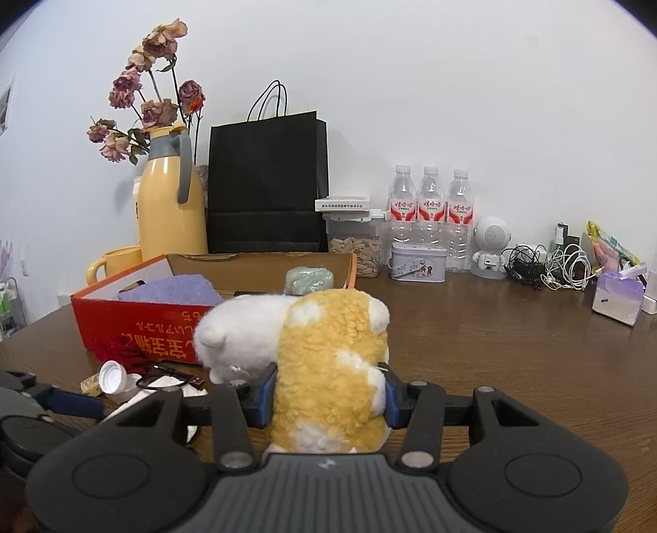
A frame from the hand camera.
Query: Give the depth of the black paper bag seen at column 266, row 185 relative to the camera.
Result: 61.1 centimetres
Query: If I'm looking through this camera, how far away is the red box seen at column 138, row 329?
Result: 26.6 centimetres
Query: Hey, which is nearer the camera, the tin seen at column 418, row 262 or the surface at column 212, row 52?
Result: the tin seen at column 418, row 262
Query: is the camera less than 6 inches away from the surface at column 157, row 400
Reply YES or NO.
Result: YES
